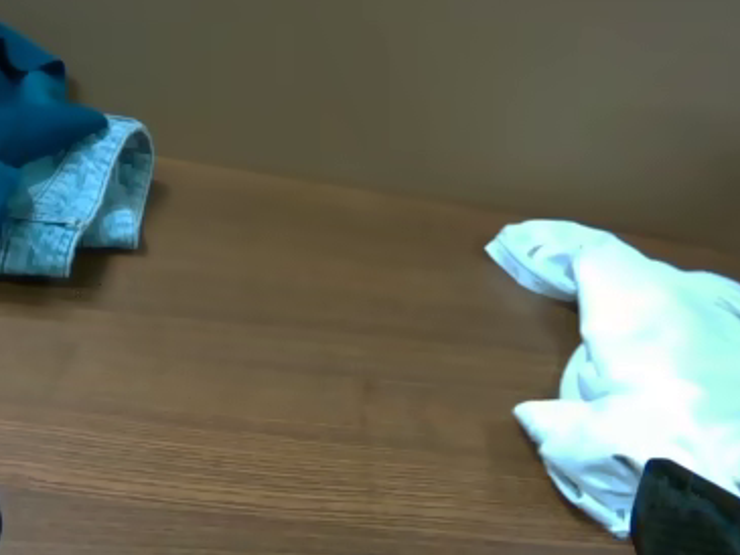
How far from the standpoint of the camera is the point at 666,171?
656 millimetres

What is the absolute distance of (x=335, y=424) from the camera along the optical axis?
352mm

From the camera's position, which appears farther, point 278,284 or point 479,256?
point 479,256

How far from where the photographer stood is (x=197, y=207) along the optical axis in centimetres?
52.1

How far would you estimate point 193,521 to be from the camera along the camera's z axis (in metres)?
0.281

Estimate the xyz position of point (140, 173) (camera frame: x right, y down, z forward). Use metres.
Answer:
(-0.177, -0.081, 0.495)

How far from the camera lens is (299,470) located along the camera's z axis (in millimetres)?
319

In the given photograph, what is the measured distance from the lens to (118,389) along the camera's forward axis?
335mm

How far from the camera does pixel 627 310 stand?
1.562 feet

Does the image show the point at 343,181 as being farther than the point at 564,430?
Yes

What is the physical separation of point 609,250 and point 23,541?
0.447 meters

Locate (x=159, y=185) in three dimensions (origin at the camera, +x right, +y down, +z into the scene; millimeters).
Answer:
(-176, -77, 537)

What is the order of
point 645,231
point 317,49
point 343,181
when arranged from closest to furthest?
point 317,49, point 343,181, point 645,231

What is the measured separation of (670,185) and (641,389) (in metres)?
0.337

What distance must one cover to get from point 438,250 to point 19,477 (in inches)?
14.23

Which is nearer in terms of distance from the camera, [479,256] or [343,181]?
[479,256]

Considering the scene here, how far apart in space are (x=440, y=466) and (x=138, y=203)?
0.288 m

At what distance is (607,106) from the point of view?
60.7 centimetres

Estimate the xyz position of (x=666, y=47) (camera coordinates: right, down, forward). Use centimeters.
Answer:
(25.5, -19.9, 58.0)

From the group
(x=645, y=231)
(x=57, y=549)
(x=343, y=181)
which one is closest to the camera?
(x=57, y=549)

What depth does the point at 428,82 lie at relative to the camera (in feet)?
1.884

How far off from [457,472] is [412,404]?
5.1cm

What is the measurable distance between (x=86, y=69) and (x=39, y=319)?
0.865ft
